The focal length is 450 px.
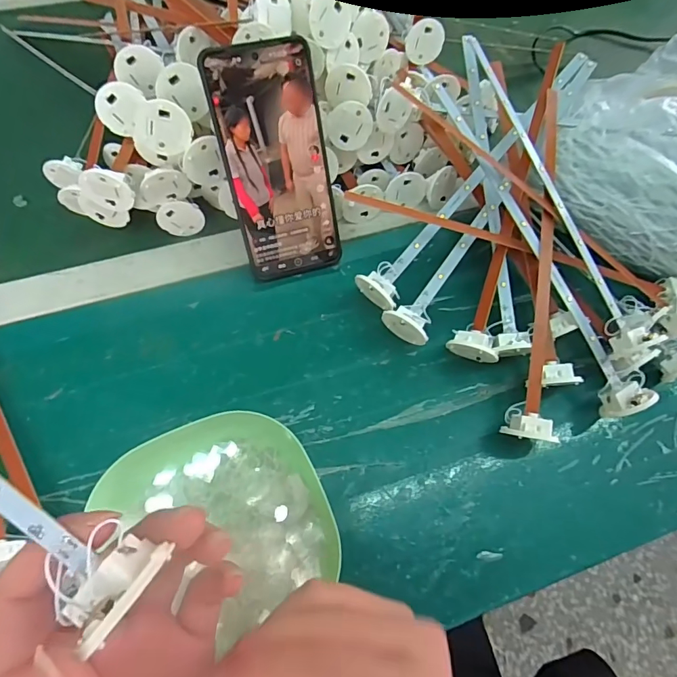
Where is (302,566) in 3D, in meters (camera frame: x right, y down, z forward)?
(-0.023, 0.144, 0.281)

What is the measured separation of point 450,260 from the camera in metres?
0.362

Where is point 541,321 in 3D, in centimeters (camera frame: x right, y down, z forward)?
(15.1, -1.2, 33.1)

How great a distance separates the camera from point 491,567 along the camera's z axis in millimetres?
299

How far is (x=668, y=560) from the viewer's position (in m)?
1.004

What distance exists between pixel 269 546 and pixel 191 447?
0.274 feet

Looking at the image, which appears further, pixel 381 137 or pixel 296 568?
pixel 381 137

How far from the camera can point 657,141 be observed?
0.369 metres

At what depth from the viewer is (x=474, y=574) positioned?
0.974ft

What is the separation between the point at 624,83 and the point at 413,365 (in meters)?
0.328

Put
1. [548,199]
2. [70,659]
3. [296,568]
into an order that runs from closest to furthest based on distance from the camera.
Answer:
1. [70,659]
2. [296,568]
3. [548,199]

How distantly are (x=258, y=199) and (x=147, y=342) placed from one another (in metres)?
0.140

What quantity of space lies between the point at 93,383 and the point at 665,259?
467mm

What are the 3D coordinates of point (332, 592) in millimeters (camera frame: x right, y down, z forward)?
(-3, 112, 197)

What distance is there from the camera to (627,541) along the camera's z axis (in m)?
0.313

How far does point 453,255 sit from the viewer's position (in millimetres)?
363

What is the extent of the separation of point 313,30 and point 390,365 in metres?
0.277

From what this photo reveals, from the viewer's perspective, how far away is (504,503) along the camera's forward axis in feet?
1.036

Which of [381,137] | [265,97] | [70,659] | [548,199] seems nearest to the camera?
[70,659]

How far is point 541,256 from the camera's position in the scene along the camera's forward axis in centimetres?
34.1

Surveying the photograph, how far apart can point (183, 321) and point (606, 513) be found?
1.135ft

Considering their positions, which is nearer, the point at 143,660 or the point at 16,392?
the point at 143,660

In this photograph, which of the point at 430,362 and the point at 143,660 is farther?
the point at 430,362
